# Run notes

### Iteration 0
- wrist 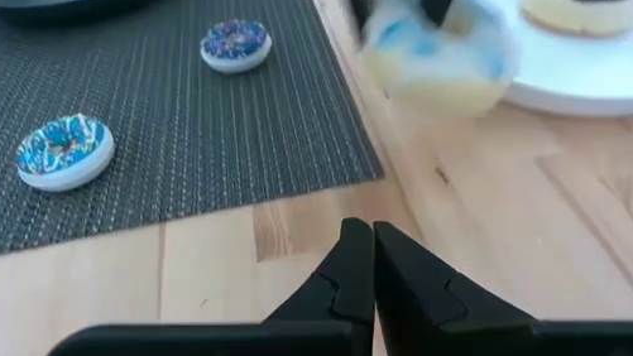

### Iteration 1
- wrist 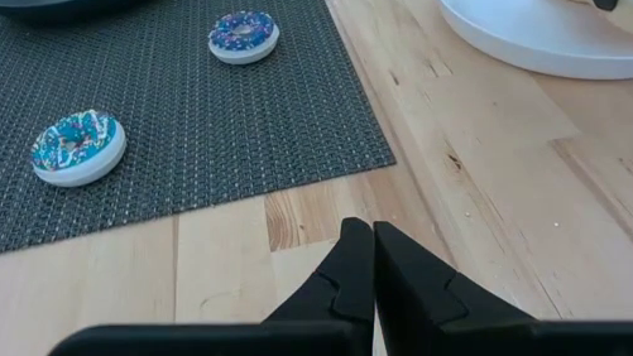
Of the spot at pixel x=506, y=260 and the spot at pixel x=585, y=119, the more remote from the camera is the spot at pixel x=585, y=119.
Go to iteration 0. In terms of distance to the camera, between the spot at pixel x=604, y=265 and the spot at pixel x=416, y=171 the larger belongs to the spot at pixel x=416, y=171.
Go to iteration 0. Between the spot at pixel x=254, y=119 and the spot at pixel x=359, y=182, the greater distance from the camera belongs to the spot at pixel x=254, y=119.
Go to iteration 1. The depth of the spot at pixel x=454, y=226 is 18.8 cm.
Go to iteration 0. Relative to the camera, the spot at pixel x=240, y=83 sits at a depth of 28.2 cm.
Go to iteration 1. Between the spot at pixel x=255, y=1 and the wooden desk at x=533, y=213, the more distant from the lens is the spot at pixel x=255, y=1.
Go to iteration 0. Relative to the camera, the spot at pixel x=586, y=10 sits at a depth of 26.8 cm.
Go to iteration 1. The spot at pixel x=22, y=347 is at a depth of 17.5 cm.
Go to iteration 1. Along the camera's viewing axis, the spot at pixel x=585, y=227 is 17.9 cm out.
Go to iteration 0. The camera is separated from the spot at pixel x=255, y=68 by 29.2 cm.
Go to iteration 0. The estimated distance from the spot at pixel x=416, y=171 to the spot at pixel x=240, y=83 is 13.6 cm.
